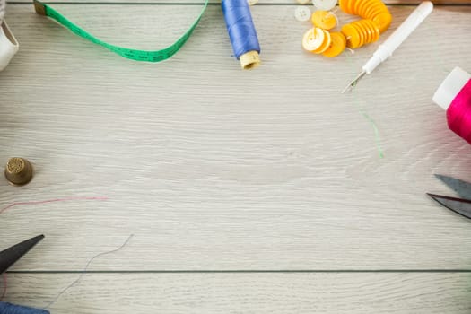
[request] How broad is the brass thimble at <18, 171>? Report lengths in centimetres.
[reply] 1.8
